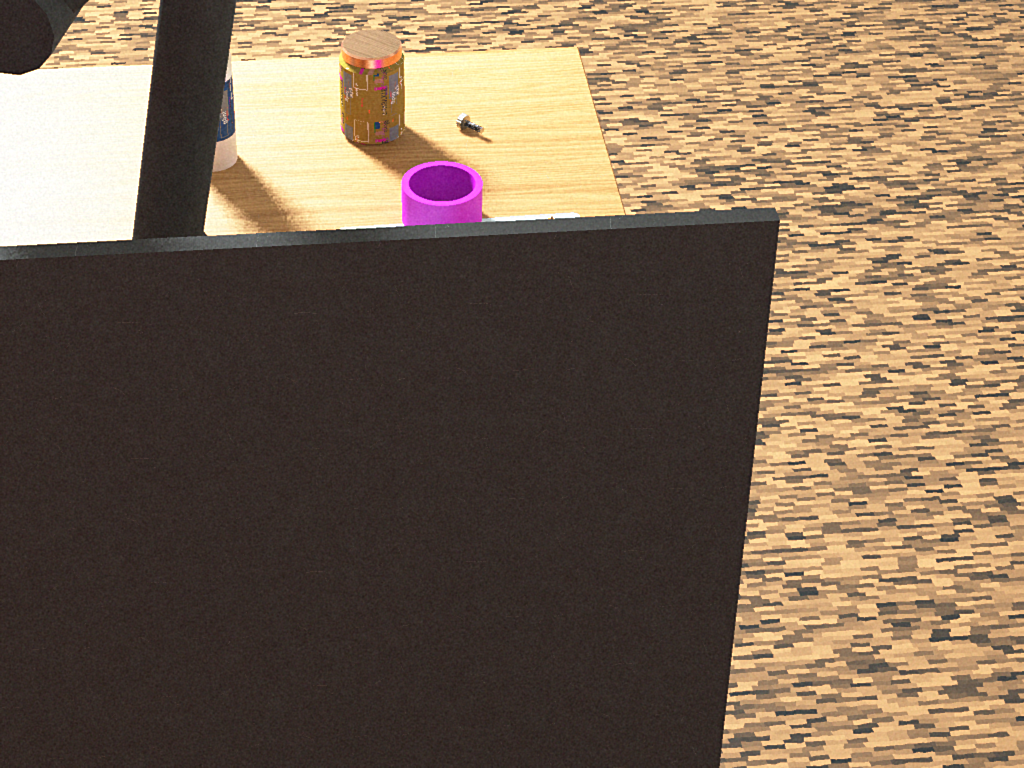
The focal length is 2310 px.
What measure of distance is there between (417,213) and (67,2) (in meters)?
0.690

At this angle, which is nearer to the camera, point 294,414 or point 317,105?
point 294,414

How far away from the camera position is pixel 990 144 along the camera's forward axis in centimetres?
442.6

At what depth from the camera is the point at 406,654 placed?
2187 millimetres

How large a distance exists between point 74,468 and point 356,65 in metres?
0.848

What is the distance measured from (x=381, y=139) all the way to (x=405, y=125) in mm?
59

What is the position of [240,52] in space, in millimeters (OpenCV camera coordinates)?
(-546, -666, 4643)

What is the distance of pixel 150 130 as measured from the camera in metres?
2.159

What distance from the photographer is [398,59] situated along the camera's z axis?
8.890 ft

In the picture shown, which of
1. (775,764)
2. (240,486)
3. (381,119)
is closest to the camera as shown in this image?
(240,486)

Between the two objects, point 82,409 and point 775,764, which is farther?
point 775,764

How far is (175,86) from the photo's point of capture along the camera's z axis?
2.114 metres

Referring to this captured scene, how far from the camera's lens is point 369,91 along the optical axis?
270.9 centimetres

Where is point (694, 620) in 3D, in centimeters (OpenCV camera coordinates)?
(17.4, 22.6, 220.5)

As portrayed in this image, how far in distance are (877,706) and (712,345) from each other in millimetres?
1372

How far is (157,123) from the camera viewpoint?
2148mm

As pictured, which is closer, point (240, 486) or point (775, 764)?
point (240, 486)

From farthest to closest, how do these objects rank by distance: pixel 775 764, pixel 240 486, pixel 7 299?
pixel 775 764 → pixel 240 486 → pixel 7 299

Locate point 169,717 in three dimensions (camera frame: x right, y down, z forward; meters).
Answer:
(-0.326, 0.318, 2.200)

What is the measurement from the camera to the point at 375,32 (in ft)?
8.972

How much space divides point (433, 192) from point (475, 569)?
2.175 feet

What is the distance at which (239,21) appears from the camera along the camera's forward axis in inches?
186.73

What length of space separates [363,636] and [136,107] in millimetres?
927
